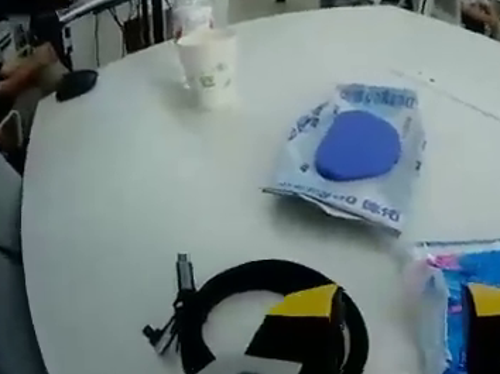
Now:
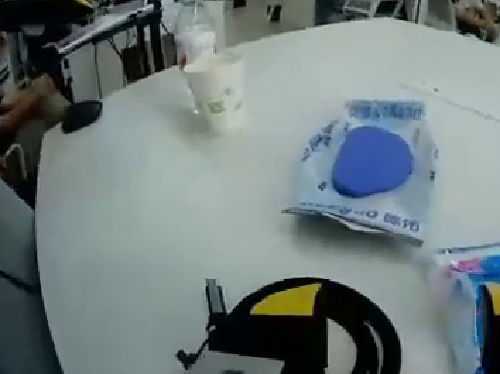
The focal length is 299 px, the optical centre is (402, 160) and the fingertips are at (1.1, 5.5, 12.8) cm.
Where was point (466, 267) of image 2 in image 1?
[443, 263]
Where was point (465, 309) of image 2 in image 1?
[436, 308]
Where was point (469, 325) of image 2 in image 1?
[440, 324]
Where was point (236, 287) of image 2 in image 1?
[207, 264]
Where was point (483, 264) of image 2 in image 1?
[461, 261]
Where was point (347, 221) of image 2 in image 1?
[326, 206]
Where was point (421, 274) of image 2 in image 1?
[397, 266]
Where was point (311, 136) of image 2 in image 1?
[299, 116]
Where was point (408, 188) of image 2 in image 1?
[392, 177]
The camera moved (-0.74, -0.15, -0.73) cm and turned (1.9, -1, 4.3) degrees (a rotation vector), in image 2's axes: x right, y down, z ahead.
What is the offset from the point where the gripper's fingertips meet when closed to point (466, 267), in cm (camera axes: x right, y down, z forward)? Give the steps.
Same point in image 1: (443, 263)
Lens distortion: small
Without the rotation = (443, 263) rotated by (-1.9, 1, -4.3) degrees = (457, 271)
Parallax in x = 457 − 466 = -9 px, too small to triangulate
Depth ≈ 20.1 cm
Right of the camera ≈ 4.6 cm
Down from the camera ≈ 7.6 cm
Offset = (right, down, depth) − fingertips = (4.6, 7.6, 20.1) − (1.1, 5.5, 12.8) = (3.5, 2.1, 7.3) cm
Would closing now pinch that exact spot? no
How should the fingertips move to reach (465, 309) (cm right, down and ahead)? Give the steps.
Same point in image 1: (436, 308)
Lens distortion: too large to triangulate
Depth ≈ 14.9 cm
Right of the camera ≈ 3.5 cm
Down from the camera ≈ 8.3 cm
Offset = (right, down, depth) − fingertips = (3.5, 8.3, 14.9) − (1.1, 5.5, 12.8) = (2.4, 2.8, 2.1) cm
Would closing now pinch that exact spot? no
